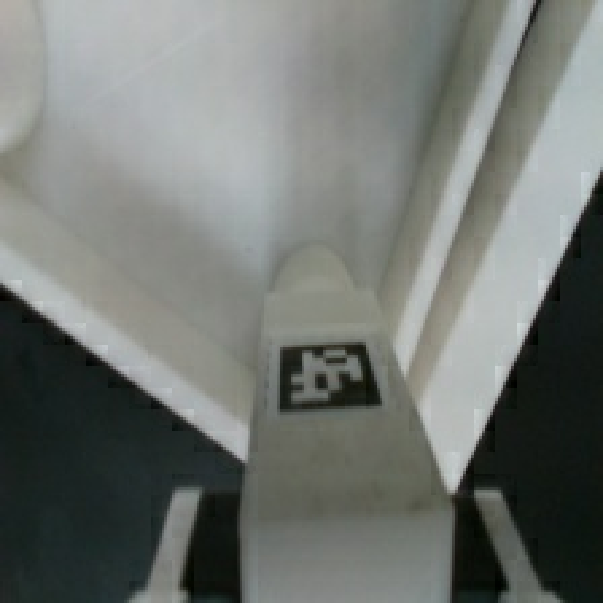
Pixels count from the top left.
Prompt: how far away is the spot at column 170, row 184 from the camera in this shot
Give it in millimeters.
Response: Maybe 143 millimeters.

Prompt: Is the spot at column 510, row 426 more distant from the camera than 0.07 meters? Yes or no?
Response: Yes

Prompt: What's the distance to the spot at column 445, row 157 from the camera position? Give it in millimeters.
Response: About 129 millimeters from the camera.

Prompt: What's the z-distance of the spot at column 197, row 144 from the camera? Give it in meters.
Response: It's about 0.141 meters away.

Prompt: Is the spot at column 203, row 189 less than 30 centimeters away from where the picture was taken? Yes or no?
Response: Yes

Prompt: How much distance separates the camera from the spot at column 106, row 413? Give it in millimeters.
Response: Its depth is about 157 millimeters.

